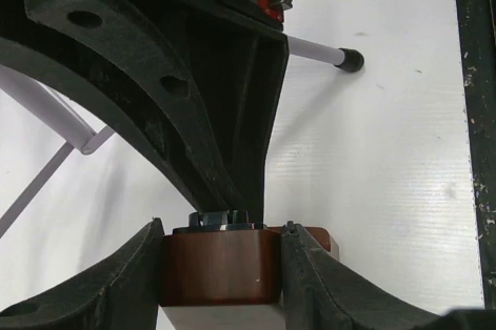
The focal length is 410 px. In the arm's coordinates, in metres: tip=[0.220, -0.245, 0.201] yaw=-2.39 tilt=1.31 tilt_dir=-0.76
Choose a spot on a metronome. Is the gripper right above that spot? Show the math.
Metronome: pixel (221, 273)
Where the gripper would land: (227, 235)
Error right in the picture ≈ 0.001 m
Error up in the picture ≈ -0.016 m
Picture right, in the arm's axes = (cos(yaw), sin(yaw)) = (cos(-2.39), sin(-2.39)) = (-0.731, -0.683)
Picture up, in the arm's axes = (-sin(yaw), cos(yaw)) = (0.683, -0.731)
Move = error right × picture right + error up × picture up = 0.001 × (-0.731, -0.683) + (-0.016) × (0.683, -0.731) = (-0.012, 0.011) m
Goal = tip + move = (0.220, -0.245) + (-0.012, 0.011) = (0.208, -0.234) m
Length of the move = √((-0.012)² + 0.011²) = 0.016 m
Lined up (within 0.02 m)? 0.016 < 0.02, so yes
